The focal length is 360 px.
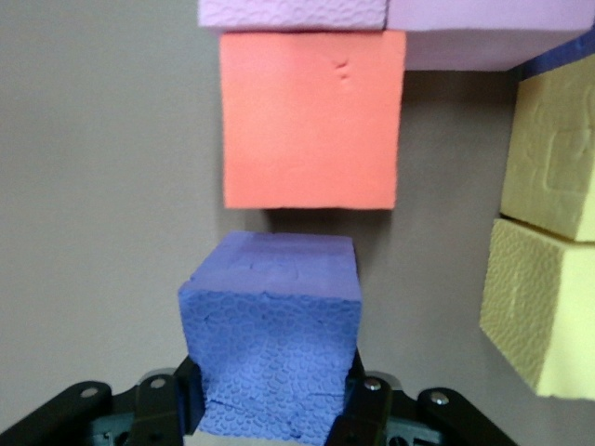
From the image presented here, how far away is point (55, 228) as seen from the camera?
0.662ft

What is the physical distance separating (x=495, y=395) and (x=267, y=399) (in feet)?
0.49

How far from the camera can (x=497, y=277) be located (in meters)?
0.18

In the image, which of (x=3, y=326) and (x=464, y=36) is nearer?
(x=464, y=36)

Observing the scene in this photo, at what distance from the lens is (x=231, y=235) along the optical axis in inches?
6.90

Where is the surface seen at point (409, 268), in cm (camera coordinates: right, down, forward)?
(5.8, 2.2, 19.0)

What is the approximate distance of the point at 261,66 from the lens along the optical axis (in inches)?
4.69

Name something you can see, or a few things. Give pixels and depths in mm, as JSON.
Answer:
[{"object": "orange block", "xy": [310, 121], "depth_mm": 122}]

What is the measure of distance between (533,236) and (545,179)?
0.077 feet

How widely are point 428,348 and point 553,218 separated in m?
0.10

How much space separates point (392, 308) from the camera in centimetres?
19.6

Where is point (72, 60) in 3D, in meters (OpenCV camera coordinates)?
(-0.116, -0.084, 0.181)

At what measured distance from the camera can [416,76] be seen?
17.0cm

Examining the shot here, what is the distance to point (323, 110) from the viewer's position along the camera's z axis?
12.1cm

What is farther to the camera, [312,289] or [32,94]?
[32,94]

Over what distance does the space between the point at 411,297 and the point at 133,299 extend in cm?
15.7

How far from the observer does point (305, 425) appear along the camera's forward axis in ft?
0.42

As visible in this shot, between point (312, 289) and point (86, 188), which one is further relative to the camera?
point (86, 188)
